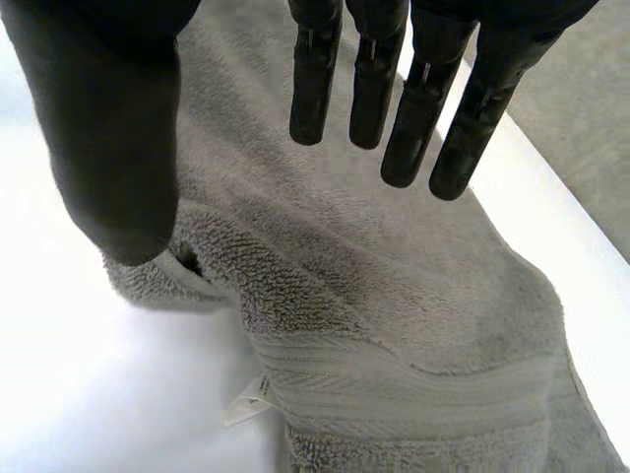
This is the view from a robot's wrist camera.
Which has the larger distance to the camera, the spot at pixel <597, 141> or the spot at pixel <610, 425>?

spot at pixel <597, 141>

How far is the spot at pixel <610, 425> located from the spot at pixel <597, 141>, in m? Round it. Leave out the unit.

0.40

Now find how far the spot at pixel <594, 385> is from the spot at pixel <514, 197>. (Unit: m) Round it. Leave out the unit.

0.23

